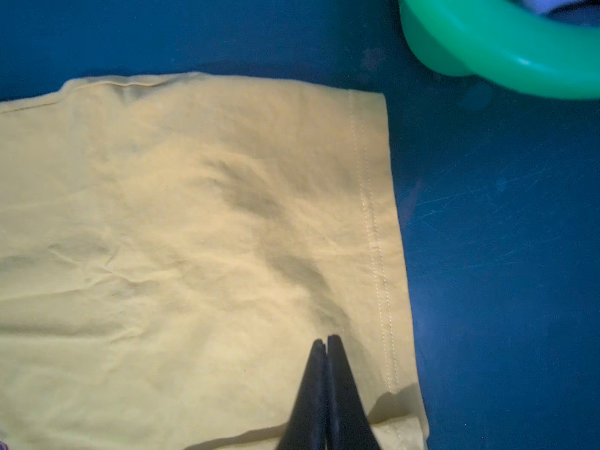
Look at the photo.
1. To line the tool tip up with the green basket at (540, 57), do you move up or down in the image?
The answer is up.
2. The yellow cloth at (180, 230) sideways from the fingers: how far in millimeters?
90 mm left, approximately.
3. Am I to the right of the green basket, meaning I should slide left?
no
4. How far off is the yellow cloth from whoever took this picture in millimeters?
It's roughly 167 mm from the lens.
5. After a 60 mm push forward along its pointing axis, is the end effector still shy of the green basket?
no
